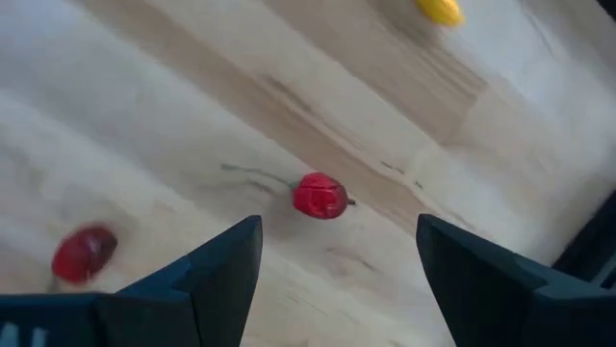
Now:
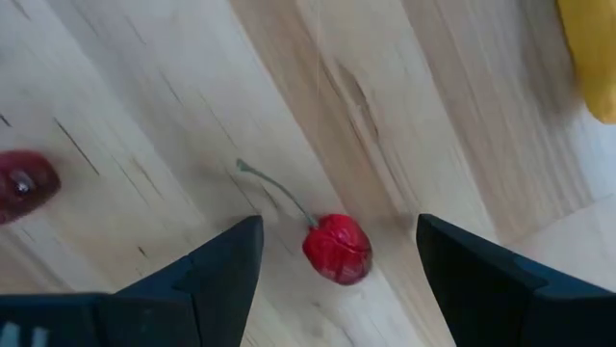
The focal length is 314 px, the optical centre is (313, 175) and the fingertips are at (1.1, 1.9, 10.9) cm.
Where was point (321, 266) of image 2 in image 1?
[310, 210]
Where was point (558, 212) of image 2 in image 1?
[466, 101]
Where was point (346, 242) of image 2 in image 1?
[319, 186]
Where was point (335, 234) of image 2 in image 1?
[310, 185]
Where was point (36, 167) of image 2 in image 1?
[97, 234]
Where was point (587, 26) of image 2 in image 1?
out of view
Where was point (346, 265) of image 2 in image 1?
[327, 202]
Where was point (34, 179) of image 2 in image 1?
[100, 242]
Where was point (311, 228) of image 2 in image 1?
[293, 190]
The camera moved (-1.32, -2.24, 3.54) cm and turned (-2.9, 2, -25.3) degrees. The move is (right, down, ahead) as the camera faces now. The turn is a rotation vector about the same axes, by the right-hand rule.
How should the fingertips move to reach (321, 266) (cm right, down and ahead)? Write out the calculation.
Same point in image 1: (310, 210)
Lens distortion: small
Without the rotation = (310, 210) rotated by (2.9, -2, 25.3) degrees = (288, 188)
Disparity in y = 188 - 266 = -78 px
Pixels from centre = 188 - 175 = 13 px
Depth = (focal length * move down - pixels from centre * move ahead) / disparity = (314 * (-2.24) - 13 * 3.54) / (-78) = (-703.36 - 46.02) / (-78) = -749.38 / (-78) = 9.6 cm
Right of the camera = (x - centre x) * depth / focal length = (321 - 313) * 9.6 / 314 = 0.2 cm
Down from the camera = (y - centre y) * depth / focal length = (266 - 175) * 9.6 / 314 = 2.8 cm
From the fingertips = (right, down, depth) - fingertips = (0.2, 2.8, 9.6) - (1.1, 1.9, 10.9) = (-0.9, 0.9, -1.3) cm
If I closed now, would that point be between the fingertips? yes
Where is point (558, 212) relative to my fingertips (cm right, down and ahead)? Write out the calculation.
Same point in image 1: (466, 101)
Lens distortion: small
Without the rotation = (466, 101) rotated by (2.9, -2, 25.3) degrees = (474, 156)
Disparity in x = 474 - 558 = -84 px
Pixels from centre = 474 - 313 = 161 px
Depth = (focal length * move right - pixels from centre * move ahead) / disparity = (314 * (-1.32) - 161 * 3.54) / (-84) = (-414.48 - 569.94) / (-84) = -984.42 / (-84) = 11.7 cm
Right of the camera ≈ 9.3 cm
Down from the camera ≈ 1.4 cm
From the fingertips = (right, down, depth) - fingertips = (9.3, 1.4, 11.7) - (1.1, 1.9, 10.9) = (8.2, -0.5, 0.8) cm
If I closed now, would that point be between the fingertips? no
